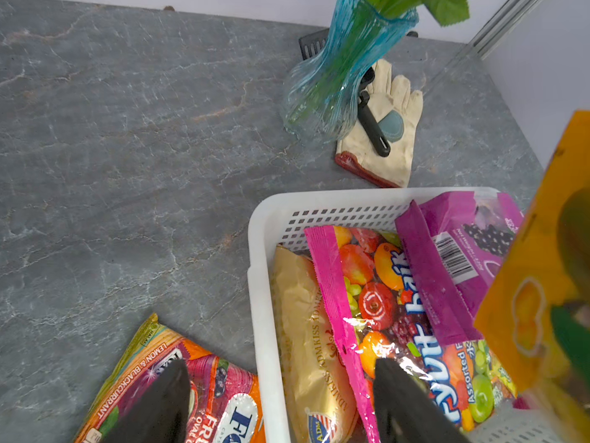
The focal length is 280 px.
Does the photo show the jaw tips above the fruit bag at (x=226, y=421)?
Yes.
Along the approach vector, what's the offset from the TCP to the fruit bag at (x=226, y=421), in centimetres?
Approximately 9.0 cm.
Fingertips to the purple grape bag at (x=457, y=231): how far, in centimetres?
25.5 cm in a straight line.
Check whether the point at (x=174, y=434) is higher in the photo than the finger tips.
No.
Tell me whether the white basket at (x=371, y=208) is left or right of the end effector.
right
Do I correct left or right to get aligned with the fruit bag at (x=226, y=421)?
I'd say left.
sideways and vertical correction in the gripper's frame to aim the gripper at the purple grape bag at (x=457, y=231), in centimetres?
Go 17.6 cm right and 5.2 cm down.
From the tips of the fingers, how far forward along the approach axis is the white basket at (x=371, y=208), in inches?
Close to 8.5 in.
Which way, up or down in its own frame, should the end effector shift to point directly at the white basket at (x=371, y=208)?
It's down in the gripper's frame.
